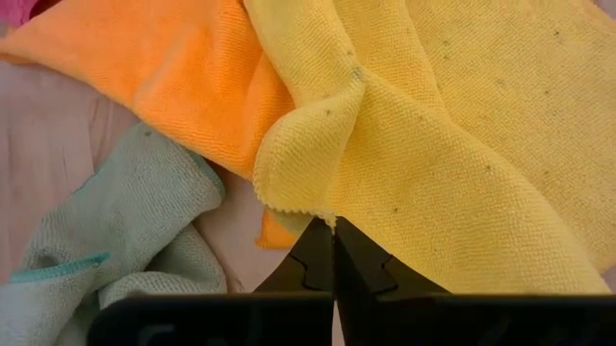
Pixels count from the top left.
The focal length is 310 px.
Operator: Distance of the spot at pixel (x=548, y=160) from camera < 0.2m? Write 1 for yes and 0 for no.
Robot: 1
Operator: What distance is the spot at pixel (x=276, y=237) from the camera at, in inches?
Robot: Its depth is about 7.3in.
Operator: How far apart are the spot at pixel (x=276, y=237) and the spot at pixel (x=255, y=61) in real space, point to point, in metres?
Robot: That's roughly 0.111m.
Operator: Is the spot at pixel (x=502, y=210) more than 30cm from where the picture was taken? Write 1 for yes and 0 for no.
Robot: 0
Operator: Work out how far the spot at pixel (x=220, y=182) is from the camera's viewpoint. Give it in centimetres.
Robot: 19.4cm from the camera.
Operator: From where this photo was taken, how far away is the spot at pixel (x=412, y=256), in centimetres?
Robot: About 15.1cm.
